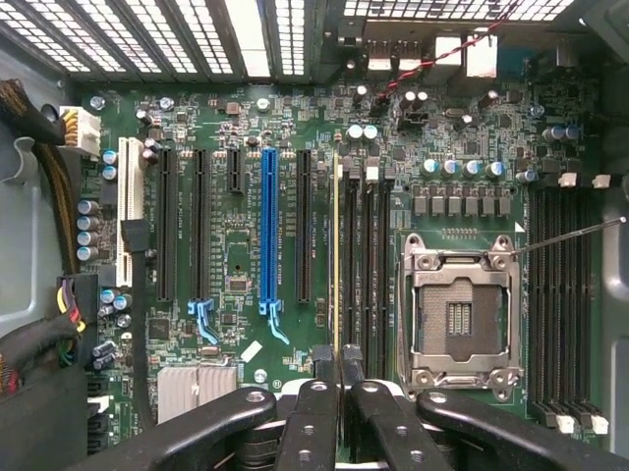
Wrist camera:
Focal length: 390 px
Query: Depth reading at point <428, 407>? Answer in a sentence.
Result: The distance from the camera to point <428, 407> is 0.097 m.
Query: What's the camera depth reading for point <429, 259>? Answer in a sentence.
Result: The distance between the camera and point <429, 259> comes out to 0.233 m.
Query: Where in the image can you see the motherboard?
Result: <236, 254>
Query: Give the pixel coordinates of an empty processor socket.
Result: <463, 315>
